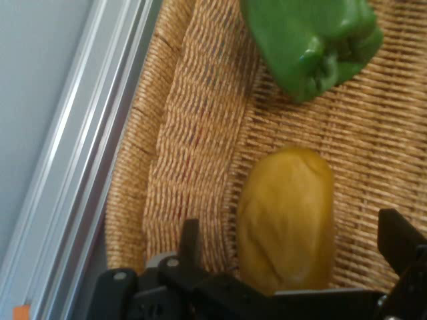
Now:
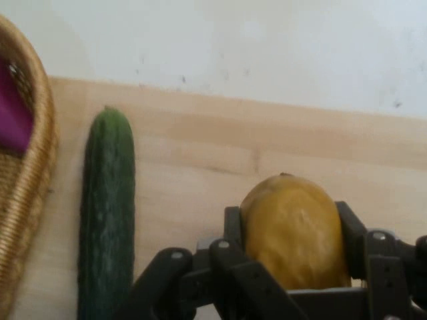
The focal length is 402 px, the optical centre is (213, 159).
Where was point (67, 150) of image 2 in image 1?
out of view
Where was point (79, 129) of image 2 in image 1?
out of view
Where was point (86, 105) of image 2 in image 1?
out of view
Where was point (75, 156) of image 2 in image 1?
out of view
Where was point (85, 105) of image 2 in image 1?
out of view
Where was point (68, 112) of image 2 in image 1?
out of view
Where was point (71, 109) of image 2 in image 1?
out of view
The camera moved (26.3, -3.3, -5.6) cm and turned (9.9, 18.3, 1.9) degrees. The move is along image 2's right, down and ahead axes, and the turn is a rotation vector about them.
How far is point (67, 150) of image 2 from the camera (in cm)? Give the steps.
Same point in image 1: out of view, so can't triangulate
Depth: about 33.1 cm
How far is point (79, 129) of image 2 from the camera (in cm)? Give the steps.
Same point in image 1: out of view, so can't triangulate
Depth: about 33.9 cm
